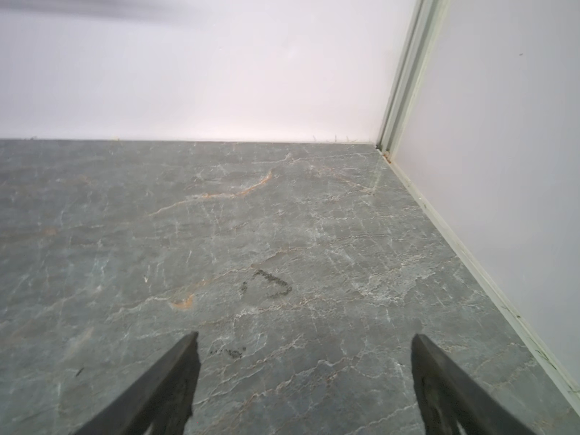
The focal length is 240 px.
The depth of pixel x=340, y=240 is 293 mm.
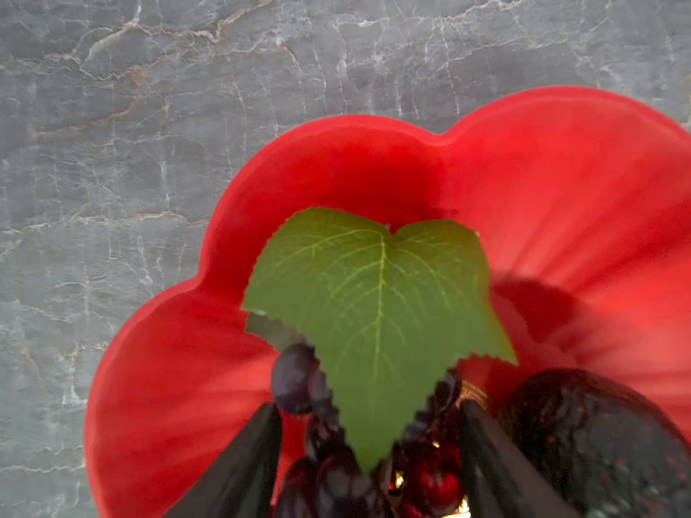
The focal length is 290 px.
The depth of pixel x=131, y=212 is 161 mm.
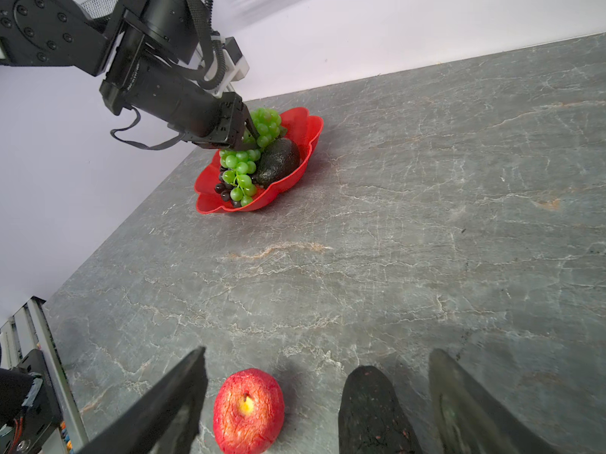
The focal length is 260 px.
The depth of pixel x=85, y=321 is 464 mm.
